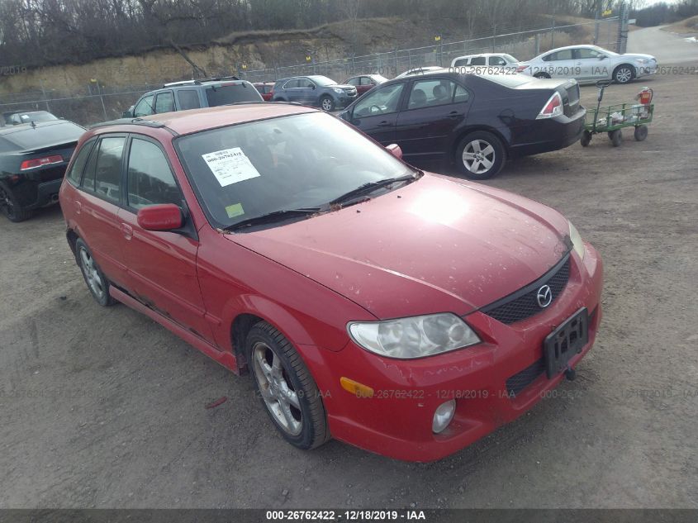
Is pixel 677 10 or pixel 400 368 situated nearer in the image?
pixel 400 368

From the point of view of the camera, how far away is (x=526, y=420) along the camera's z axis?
8.83 feet

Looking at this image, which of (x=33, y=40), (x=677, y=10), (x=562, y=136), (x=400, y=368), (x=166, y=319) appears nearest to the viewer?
(x=400, y=368)

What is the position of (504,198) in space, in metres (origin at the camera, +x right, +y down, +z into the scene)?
(1.03, -0.41, 3.27)

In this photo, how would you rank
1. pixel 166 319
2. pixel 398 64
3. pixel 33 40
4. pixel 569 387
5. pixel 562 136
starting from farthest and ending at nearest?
1. pixel 33 40
2. pixel 398 64
3. pixel 562 136
4. pixel 166 319
5. pixel 569 387

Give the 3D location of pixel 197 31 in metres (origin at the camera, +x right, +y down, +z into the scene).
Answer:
(-13.04, -19.70, 42.44)

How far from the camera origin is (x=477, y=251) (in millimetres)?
2451

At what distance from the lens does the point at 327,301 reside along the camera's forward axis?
222 centimetres

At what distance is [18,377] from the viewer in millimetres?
3814

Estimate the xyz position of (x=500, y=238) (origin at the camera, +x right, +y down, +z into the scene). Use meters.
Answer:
(0.80, -0.12, 2.60)

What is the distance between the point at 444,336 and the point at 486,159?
5.81 metres

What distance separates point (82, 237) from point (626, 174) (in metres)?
6.84

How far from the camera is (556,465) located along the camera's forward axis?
239cm

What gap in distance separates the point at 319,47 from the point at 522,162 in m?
43.2

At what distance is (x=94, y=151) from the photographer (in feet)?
13.9

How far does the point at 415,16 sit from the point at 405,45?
597 cm

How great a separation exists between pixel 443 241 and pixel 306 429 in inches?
46.6

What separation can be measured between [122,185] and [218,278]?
1492 mm

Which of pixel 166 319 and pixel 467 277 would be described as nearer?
pixel 467 277

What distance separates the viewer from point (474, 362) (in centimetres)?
210

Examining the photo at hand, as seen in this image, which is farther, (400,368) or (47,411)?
(47,411)

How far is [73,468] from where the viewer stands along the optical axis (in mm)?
2799

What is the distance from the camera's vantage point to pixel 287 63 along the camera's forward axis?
44750 millimetres
